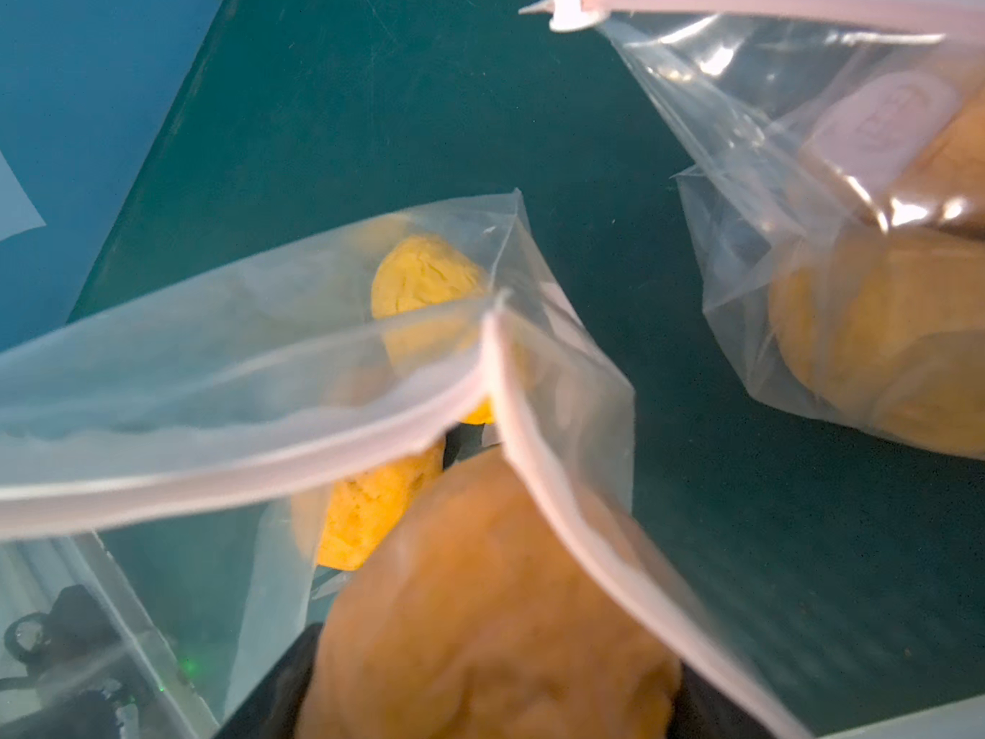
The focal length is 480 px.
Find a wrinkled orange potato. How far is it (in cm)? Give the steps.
Position in the image: (941, 333)
Opposite edges: (931, 448), (968, 240)
Size in pixels = sqrt((968 - 931)^2 + (448 - 240)^2) = 211 px
Actual size: about 6.0 cm
Depth = focal length * actual size / size in pixels = 480 * 6.0 / 211 = 13.6 cm
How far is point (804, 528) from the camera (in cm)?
19.1
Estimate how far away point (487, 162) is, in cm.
26.7
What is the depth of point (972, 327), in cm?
13.3
